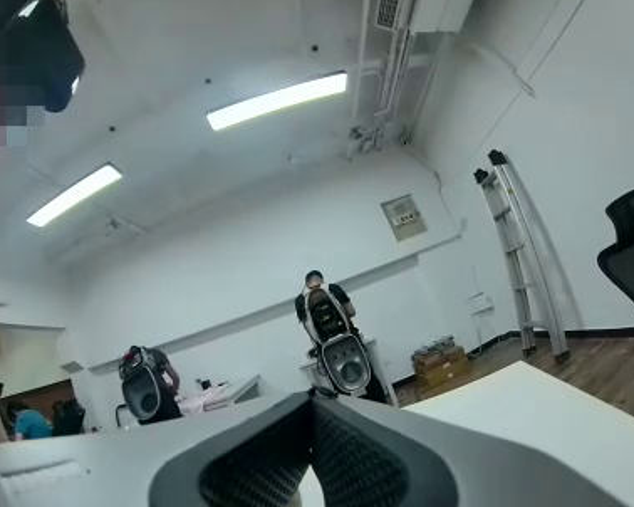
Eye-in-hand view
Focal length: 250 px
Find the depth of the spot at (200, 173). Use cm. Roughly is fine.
The camera is 272 cm from the spot at (200, 173).
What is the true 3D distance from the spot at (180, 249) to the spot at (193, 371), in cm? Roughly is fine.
Looks like 149 cm.
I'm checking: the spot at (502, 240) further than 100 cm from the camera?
yes
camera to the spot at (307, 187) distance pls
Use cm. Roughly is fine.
Somewhere near 307 cm.
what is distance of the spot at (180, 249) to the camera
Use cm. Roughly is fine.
It's roughly 292 cm from the lens.
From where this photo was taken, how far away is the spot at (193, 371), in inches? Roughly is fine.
102 in from the camera.
